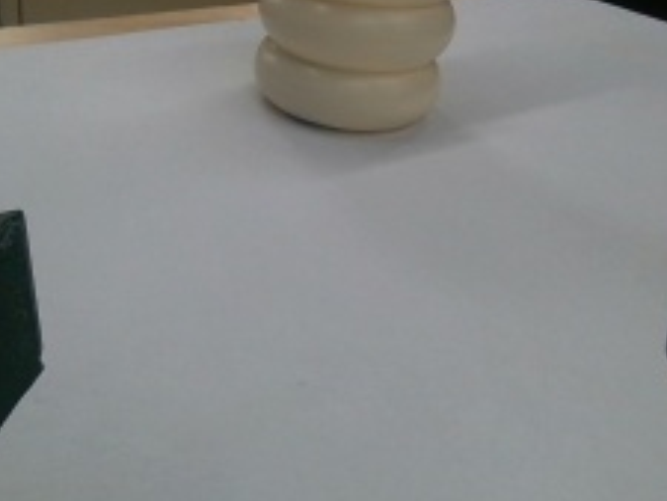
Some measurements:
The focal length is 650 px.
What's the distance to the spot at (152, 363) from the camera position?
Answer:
The distance between the lens and the spot at (152, 363) is 19.3 cm.
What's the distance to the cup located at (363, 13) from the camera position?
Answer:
The distance between the lens and the cup located at (363, 13) is 30.4 cm.
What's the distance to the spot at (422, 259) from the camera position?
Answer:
The distance between the lens and the spot at (422, 259) is 25.6 cm.
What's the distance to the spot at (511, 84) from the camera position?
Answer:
The distance between the lens and the spot at (511, 84) is 43.7 cm.
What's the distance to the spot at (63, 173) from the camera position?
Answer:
The distance between the lens and the spot at (63, 173) is 27.3 cm.
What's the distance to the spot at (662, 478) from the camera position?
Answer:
The distance between the lens and the spot at (662, 478) is 18.6 cm.
